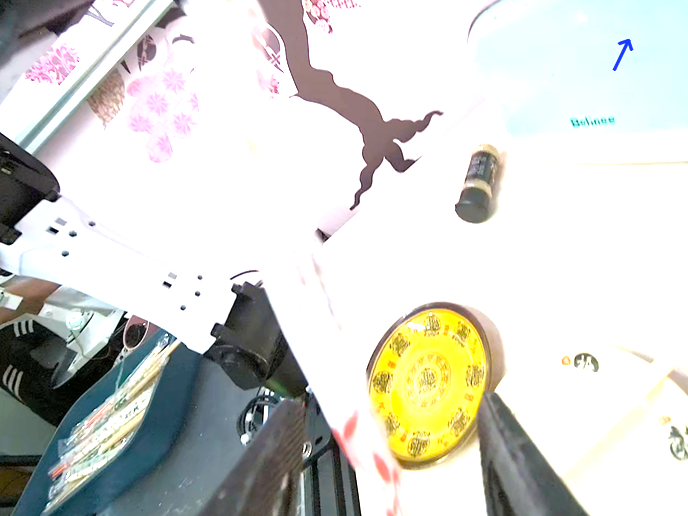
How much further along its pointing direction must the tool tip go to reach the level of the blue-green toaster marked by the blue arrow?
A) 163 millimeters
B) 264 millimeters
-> B
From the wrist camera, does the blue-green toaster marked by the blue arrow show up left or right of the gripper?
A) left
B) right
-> B
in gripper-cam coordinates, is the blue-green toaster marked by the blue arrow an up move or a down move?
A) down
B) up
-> B
